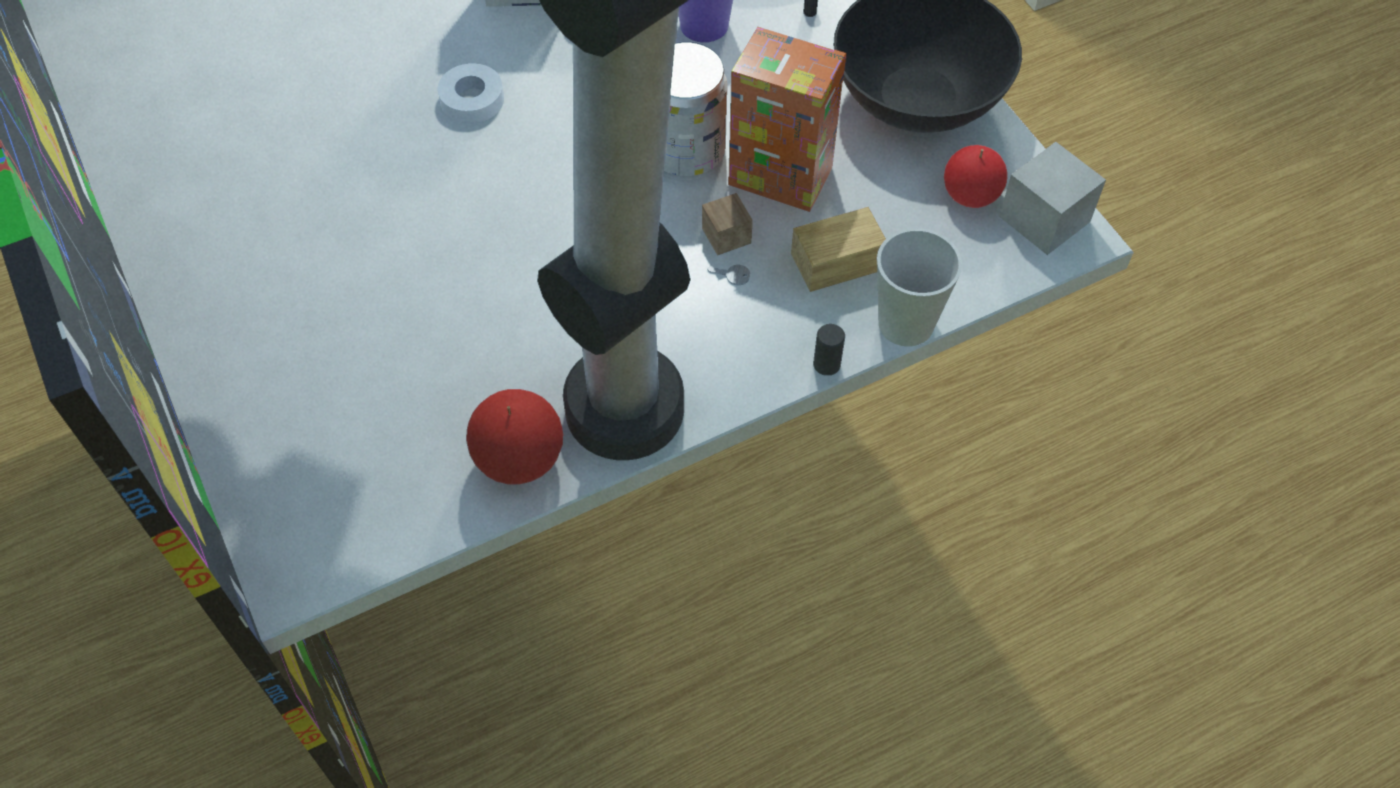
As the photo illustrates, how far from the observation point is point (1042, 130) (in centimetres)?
262.2

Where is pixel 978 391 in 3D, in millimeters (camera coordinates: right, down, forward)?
(455, -4, 2320)

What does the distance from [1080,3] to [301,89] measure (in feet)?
5.918

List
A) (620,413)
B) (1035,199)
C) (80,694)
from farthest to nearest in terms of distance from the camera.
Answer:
1. (80,694)
2. (1035,199)
3. (620,413)

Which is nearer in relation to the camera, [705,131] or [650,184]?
[650,184]

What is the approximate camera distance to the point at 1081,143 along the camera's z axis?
260.5 centimetres

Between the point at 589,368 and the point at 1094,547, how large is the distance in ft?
4.015

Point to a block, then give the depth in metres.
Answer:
(1051, 198), 1.343 metres

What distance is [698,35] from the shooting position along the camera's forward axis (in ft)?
5.023

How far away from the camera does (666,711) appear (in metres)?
2.033

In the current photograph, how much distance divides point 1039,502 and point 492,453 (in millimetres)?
1241

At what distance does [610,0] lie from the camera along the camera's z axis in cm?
76.7

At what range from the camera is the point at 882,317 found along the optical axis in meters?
1.313

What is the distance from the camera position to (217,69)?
1.518 m

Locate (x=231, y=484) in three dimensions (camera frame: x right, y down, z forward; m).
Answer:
(-0.413, 0.080, 1.252)

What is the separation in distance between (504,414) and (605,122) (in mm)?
369

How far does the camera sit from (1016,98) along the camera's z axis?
8.740 feet

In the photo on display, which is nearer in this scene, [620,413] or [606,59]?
[606,59]
